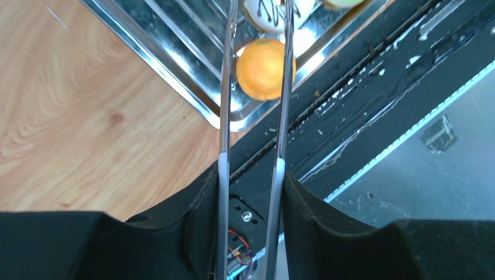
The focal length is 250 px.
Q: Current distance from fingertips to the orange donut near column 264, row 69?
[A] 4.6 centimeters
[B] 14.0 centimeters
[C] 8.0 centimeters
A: B
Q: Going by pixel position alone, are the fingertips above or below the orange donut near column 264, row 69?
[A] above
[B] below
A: B
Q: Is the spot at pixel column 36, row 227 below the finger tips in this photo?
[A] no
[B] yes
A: B
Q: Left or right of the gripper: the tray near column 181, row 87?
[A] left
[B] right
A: A
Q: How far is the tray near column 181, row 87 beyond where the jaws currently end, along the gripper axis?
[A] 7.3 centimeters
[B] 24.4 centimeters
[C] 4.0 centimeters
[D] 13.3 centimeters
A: D
